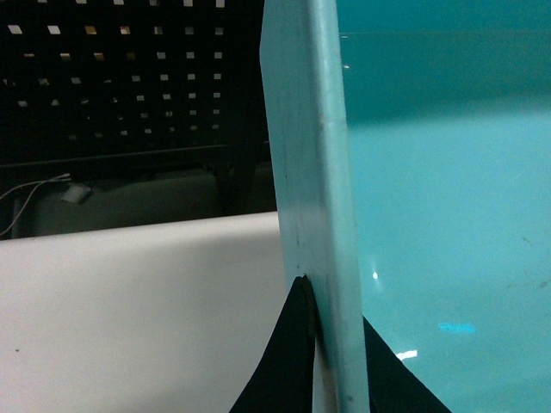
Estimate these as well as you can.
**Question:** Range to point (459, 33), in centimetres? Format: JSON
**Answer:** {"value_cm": 17.3}

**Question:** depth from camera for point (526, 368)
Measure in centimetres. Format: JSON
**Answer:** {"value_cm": 17.9}

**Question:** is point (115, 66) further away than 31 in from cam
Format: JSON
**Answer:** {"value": false}

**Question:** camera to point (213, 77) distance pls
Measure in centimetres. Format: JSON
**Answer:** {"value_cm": 51.7}

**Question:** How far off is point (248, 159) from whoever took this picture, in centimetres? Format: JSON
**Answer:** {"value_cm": 68.1}

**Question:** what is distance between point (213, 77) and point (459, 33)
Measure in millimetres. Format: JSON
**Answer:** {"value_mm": 410}

